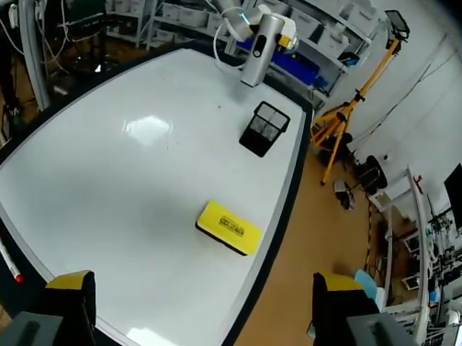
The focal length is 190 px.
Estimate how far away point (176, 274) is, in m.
0.282
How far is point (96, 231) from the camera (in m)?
0.279
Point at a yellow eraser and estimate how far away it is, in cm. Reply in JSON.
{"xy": [222, 224], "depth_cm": 31.4}
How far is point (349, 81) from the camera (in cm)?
146.7
